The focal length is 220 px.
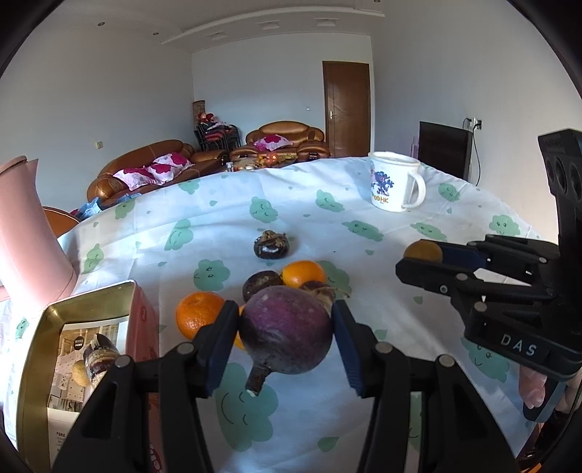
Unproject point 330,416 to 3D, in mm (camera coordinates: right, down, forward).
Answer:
(31, 112, 116)

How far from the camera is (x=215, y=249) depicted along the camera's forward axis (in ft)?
0.965

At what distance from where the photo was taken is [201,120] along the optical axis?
3.469 meters

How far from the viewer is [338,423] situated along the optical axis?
11.0 centimetres

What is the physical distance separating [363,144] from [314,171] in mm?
4163

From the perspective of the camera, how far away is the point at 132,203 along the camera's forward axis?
13.15 inches

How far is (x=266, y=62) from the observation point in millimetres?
3091

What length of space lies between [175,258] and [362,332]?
0.888ft

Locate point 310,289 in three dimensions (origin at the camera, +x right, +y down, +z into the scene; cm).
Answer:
(2.1, 3.2, 17.7)

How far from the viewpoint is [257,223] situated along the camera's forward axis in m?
0.345

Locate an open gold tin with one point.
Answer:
(78, 353)

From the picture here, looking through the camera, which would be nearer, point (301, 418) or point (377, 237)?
point (301, 418)

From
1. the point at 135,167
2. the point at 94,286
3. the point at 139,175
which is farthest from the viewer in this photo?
the point at 135,167

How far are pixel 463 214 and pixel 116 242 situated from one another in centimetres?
62.1

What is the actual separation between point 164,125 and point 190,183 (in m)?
3.681

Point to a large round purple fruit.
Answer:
[287,327]

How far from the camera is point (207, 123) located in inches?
136.80

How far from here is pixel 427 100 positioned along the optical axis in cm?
176.9

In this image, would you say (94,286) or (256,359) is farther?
(94,286)
